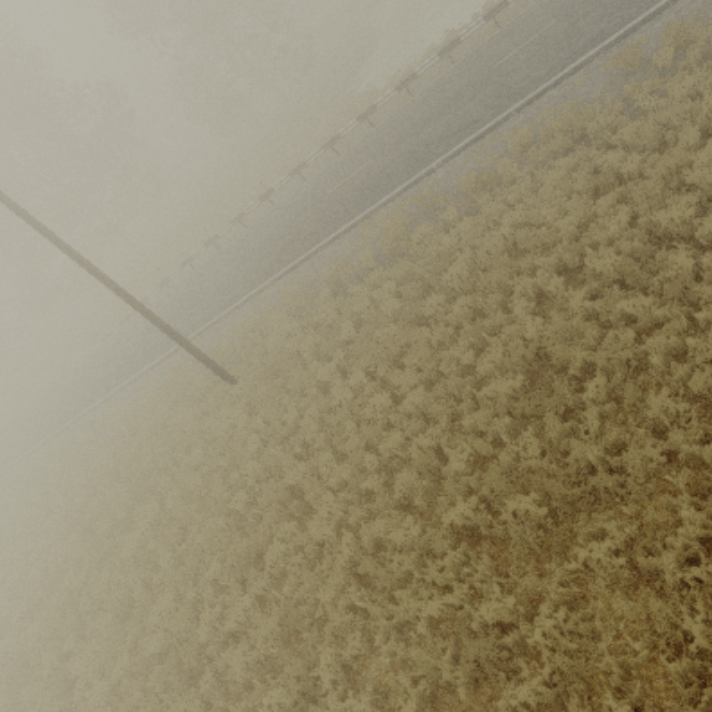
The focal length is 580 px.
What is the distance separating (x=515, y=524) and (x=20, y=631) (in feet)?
52.0

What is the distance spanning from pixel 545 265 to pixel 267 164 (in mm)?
26680

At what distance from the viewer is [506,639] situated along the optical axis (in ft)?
25.4

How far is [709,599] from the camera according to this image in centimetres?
678

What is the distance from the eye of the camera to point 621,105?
13.5 m

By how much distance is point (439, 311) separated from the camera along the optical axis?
42.8 ft

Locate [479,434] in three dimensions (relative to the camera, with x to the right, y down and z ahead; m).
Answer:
(2.09, 1.33, 10.51)

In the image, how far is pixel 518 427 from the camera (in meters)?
9.91

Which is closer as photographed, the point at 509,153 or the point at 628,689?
the point at 628,689

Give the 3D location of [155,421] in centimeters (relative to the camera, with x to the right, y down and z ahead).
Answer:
(-712, 225, 1976)

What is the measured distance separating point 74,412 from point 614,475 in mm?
25941

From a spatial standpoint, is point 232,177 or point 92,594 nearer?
point 92,594

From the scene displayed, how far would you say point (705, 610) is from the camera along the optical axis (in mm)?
6779

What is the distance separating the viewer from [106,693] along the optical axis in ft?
39.8

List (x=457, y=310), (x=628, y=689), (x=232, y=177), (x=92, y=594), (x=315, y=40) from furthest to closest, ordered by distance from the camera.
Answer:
(x=315, y=40) → (x=232, y=177) → (x=92, y=594) → (x=457, y=310) → (x=628, y=689)

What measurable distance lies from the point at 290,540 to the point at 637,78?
43.4ft

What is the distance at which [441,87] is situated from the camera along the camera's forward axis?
2187cm

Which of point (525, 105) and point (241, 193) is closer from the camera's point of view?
point (525, 105)

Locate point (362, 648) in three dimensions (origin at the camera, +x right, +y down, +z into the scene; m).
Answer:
(0.03, 4.41, 9.13)

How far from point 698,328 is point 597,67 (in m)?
9.76

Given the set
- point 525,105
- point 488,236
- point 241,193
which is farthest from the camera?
point 241,193
